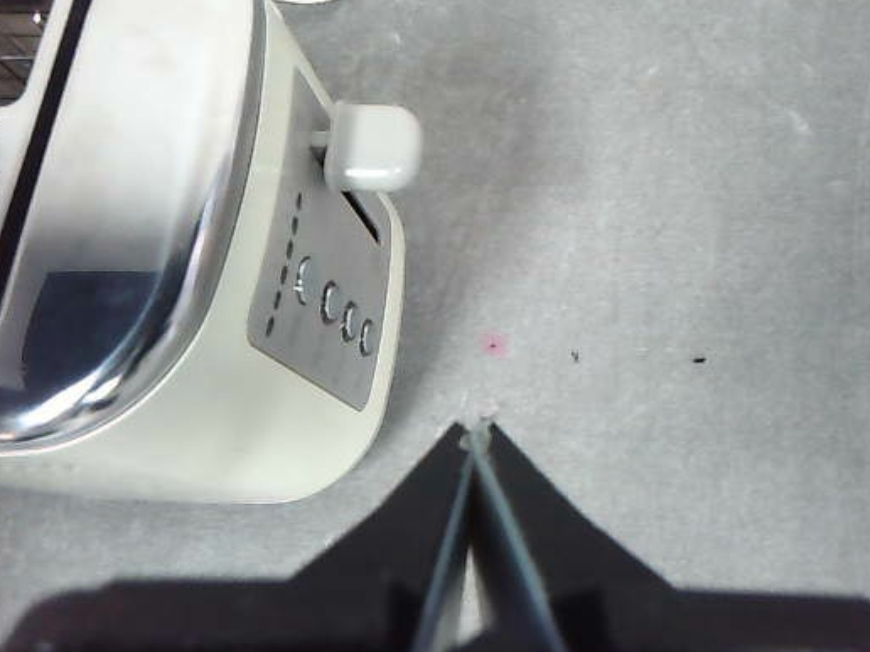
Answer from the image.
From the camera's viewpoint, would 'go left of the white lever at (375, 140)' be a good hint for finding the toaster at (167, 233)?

yes

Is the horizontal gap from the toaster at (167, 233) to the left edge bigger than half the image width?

no

